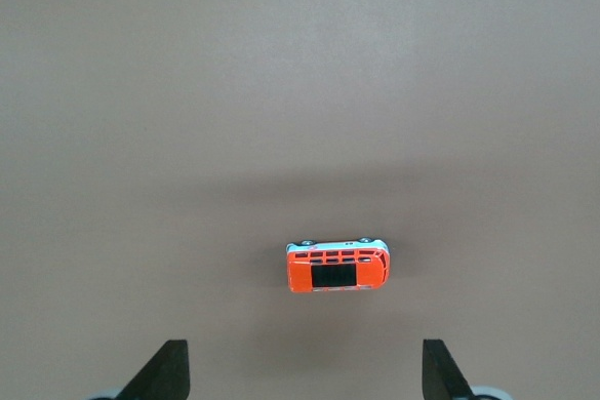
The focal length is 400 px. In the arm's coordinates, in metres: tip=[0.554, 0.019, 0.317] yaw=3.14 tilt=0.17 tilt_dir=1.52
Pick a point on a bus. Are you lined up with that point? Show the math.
Bus: at (336, 267)
Where the gripper would land: (324, 179)
Offset right in the picture ~ 0.013 m
Offset up in the picture ~ -0.090 m
Picture right, in the arm's axes = (cos(yaw), sin(yaw)) = (cos(3.14), sin(3.14)) = (-1.000, 0.002)
Picture up, in the arm's axes = (-sin(yaw), cos(yaw)) = (-0.002, -1.000)
Move = offset right * picture right + offset up * picture up = 0.013 * (-1.000, 0.002) + (-0.090) * (-0.002, -1.000) = (-0.013, 0.090) m
Target = tip + move = (0.554, 0.019) + (-0.013, 0.090) = (0.541, 0.109) m
Length of the move = sqrt((-0.013)**2 + 0.090**2) = 0.091 m
Lined up (within 0.02 m)? 0.091 >= 0.02, so no
